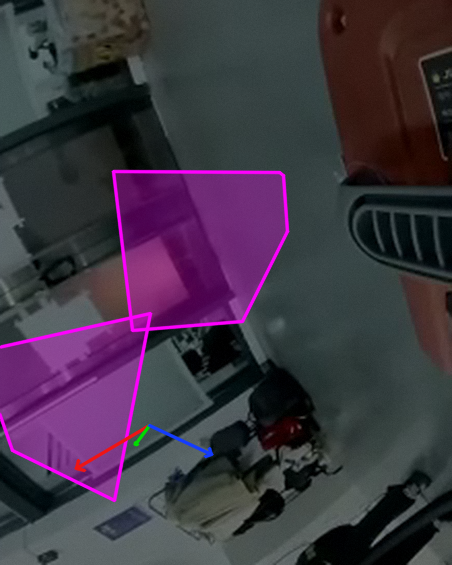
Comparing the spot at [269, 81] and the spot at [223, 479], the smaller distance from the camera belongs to the spot at [269, 81].
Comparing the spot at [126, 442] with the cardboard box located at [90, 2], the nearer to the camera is the cardboard box located at [90, 2].
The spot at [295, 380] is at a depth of 2.4 m.
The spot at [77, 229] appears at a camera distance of 2.2 m.
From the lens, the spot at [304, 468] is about 2.7 m away.
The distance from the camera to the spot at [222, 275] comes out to 2.6 m.
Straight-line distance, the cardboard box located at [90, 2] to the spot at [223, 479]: 3.3 m.
